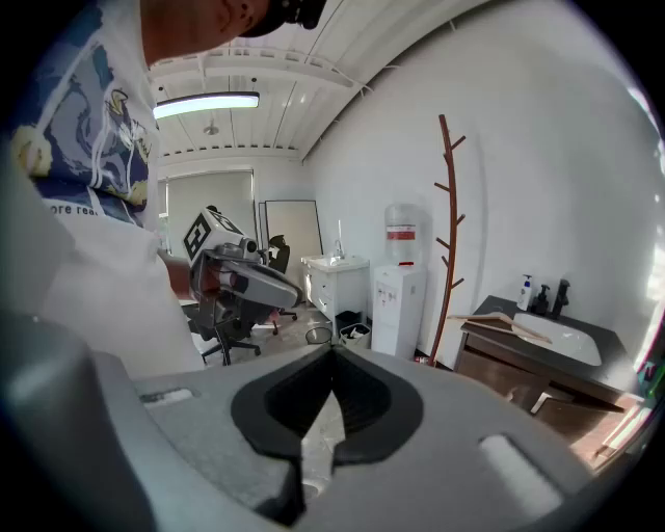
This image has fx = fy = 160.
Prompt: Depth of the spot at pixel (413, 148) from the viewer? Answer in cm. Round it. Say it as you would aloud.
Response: Ninety-nine centimetres.

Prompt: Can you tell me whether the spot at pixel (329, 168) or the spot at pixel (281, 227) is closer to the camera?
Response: The spot at pixel (329, 168).

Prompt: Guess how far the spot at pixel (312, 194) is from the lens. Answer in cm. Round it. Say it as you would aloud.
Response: Two hundred ninety-two centimetres.

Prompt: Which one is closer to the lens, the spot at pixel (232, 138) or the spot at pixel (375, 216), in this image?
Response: The spot at pixel (375, 216).

